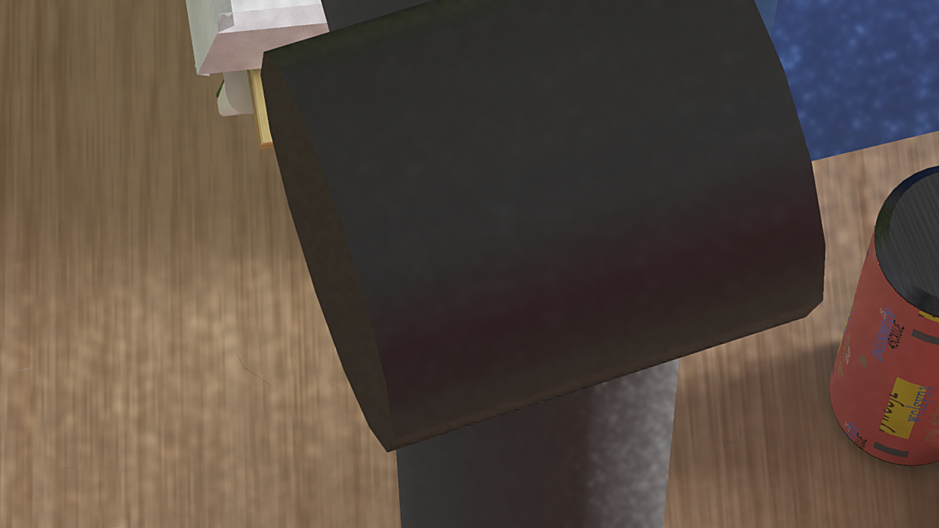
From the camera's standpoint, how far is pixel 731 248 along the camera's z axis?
63.5 centimetres

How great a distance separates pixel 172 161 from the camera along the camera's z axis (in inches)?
48.34

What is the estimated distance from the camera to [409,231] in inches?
24.39

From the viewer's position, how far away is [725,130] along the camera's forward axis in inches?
24.75

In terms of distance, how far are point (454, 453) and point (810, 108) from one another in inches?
19.86

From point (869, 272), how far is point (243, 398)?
9.07 inches

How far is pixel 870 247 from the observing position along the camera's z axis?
1088 millimetres

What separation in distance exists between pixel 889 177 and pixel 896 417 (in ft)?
0.383

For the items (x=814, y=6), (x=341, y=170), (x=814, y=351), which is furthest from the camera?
(x=814, y=351)

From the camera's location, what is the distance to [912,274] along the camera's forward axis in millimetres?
1068

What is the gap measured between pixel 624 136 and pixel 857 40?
53.8cm

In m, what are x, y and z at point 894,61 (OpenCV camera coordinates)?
(0.143, -0.068, 1.174)

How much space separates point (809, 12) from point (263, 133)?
199mm

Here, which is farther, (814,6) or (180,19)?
(180,19)

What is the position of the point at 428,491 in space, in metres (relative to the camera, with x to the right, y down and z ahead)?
(-0.009, 0.048, 0.739)

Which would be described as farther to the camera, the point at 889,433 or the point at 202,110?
the point at 202,110

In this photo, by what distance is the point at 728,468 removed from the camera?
46.63 inches

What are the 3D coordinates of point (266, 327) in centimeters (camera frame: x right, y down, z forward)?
(-7.0, 2.2, 120.3)

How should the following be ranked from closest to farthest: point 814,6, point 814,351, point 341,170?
point 341,170, point 814,6, point 814,351

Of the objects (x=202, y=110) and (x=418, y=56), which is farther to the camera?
(x=202, y=110)

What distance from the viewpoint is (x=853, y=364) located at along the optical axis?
1142 mm

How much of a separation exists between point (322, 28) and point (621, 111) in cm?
37.9

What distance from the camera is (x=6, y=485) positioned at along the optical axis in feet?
3.864
